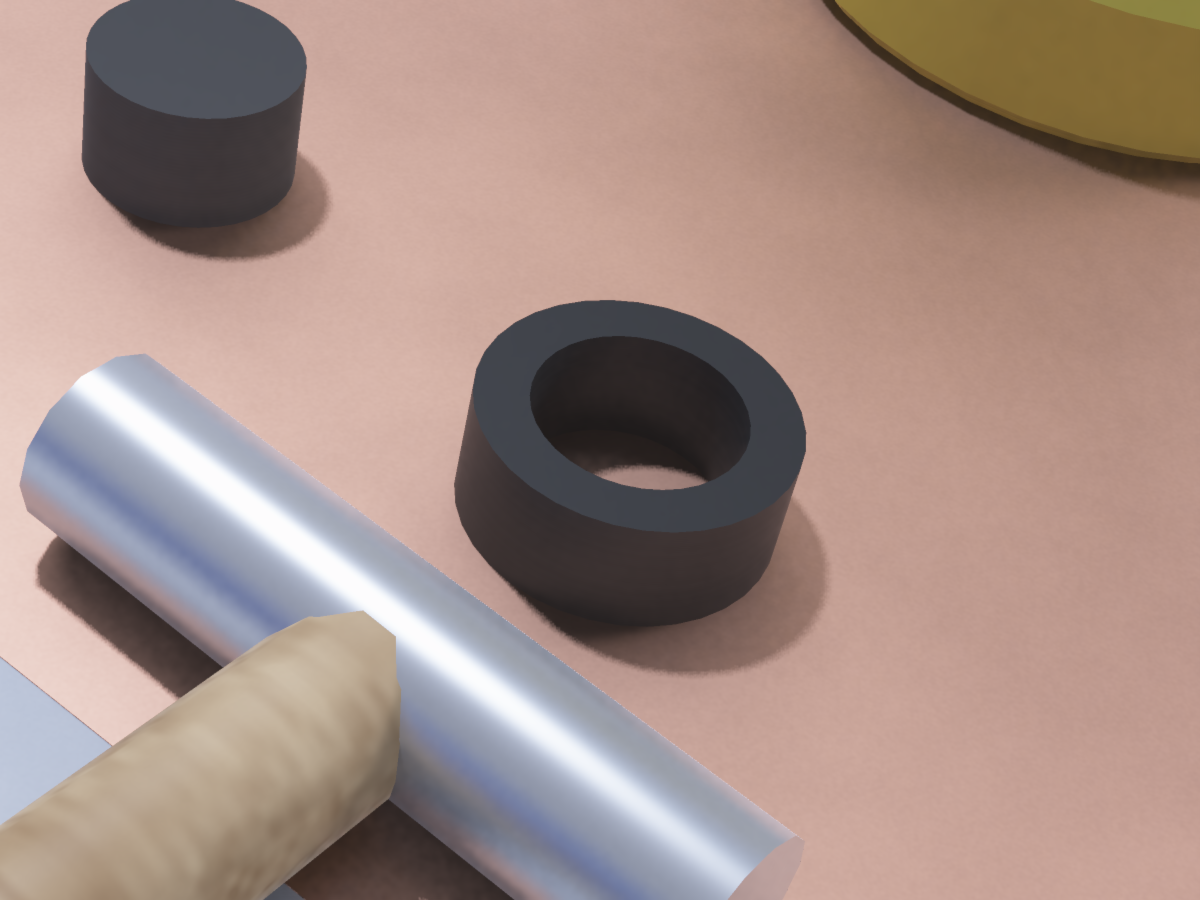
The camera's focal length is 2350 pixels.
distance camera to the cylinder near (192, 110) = 36.2 cm.
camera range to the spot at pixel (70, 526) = 30.6 cm.
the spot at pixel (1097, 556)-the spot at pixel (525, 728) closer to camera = The spot at pixel (525, 728).
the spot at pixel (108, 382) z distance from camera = 30.7 cm.
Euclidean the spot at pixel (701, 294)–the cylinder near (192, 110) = 8.7 cm.
